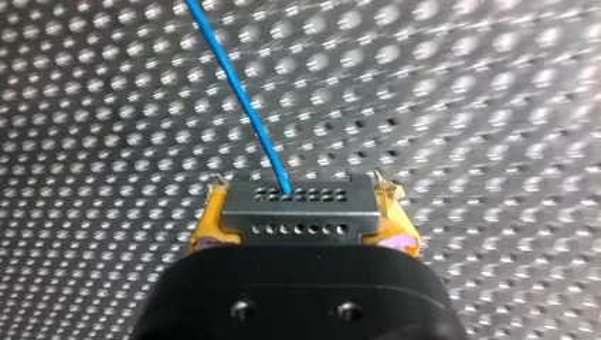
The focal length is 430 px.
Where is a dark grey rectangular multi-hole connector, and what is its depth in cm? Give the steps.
Position in the image: (328, 214)
Opposite edges: (223, 208), (377, 208)
Span in the image = 377 - 223 = 154 px
True span ≈ 4.1 cm
Distance from the camera = focal length × true span / span in the image = 430 × 4.1 / 154 = 11.4 cm
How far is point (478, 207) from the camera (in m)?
0.260
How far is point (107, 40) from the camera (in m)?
0.283
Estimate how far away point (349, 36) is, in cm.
24.0
